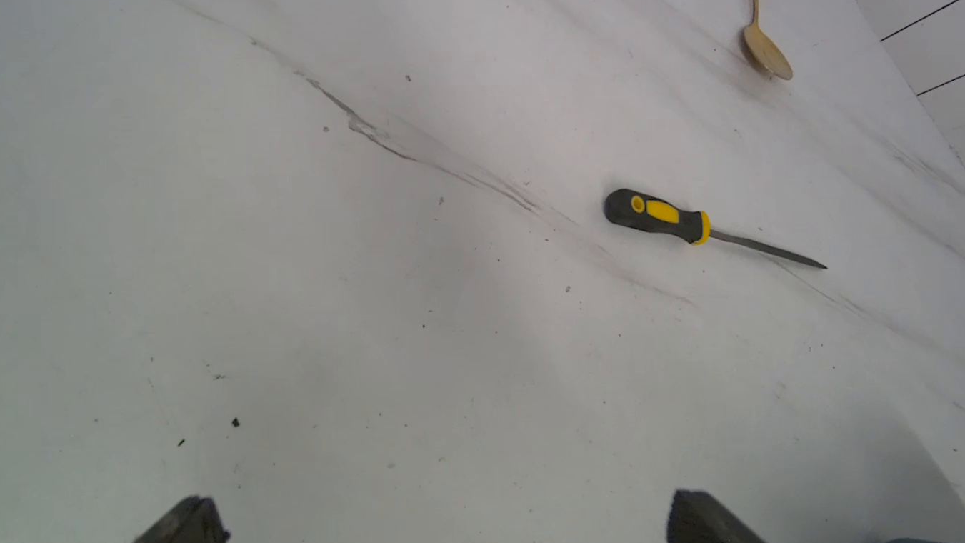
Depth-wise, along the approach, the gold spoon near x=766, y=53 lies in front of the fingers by 272mm.
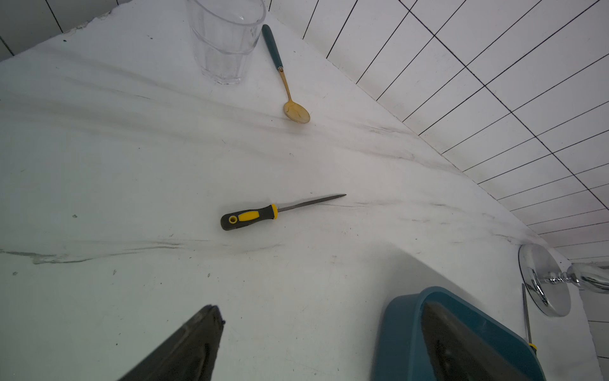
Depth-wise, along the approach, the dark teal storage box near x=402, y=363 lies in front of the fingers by 54mm.
